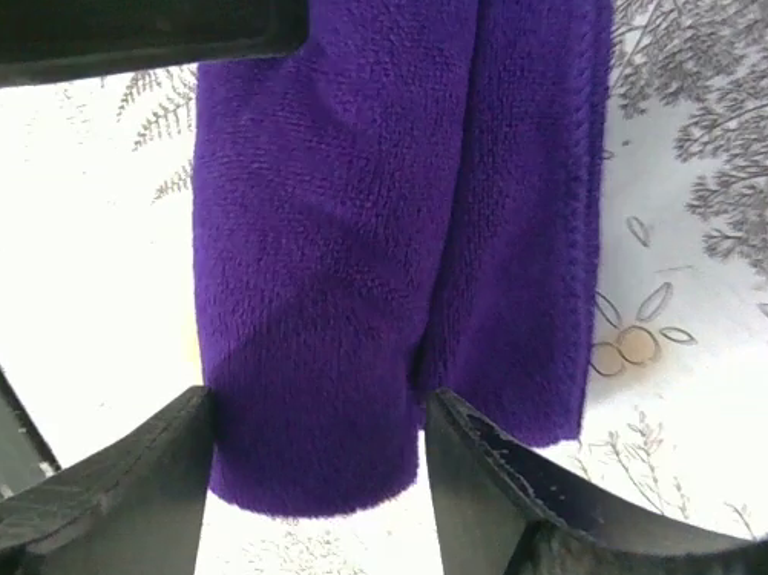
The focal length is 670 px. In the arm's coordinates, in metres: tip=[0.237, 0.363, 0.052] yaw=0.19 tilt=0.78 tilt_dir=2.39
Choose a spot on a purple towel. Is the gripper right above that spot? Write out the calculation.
Purple towel: at (399, 147)
Where the gripper would land: (318, 398)
Offset right in the picture ≈ 0.013 m
Offset up in the picture ≈ 0.055 m
Picture right, in the arm's axes = (cos(yaw), sin(yaw)) = (cos(0.19), sin(0.19)) = (0.982, 0.189)
Picture up, in the arm's axes = (-sin(yaw), cos(yaw)) = (-0.189, 0.982)
Move = offset right * picture right + offset up * picture up = 0.013 * (0.982, 0.189) + 0.055 * (-0.189, 0.982) = (0.002, 0.056) m
New position = tip + move = (0.237, 0.363) + (0.002, 0.056) = (0.239, 0.419) m
Distance to move = sqrt(0.002^2 + 0.056^2) = 0.056 m
Lined up (within 0.02 m)? 0.056 >= 0.02, so no
